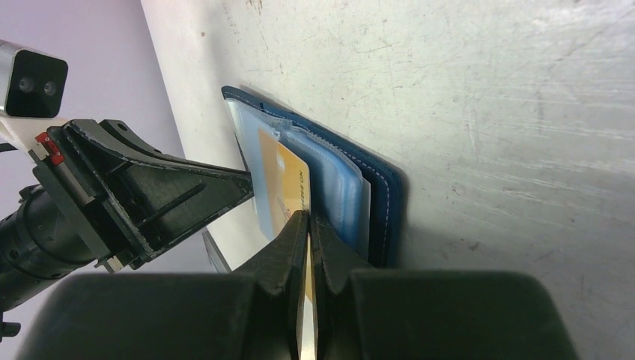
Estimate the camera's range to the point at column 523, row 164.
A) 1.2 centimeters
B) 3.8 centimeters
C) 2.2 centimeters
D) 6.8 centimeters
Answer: D
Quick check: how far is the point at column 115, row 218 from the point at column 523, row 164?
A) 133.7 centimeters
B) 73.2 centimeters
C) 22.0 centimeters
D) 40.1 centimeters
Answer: C
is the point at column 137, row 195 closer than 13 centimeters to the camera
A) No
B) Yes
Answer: A
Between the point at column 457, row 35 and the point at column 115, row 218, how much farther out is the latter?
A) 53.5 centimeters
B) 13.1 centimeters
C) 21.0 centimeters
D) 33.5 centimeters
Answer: B
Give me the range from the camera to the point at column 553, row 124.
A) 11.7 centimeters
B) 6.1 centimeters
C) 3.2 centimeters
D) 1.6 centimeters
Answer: B
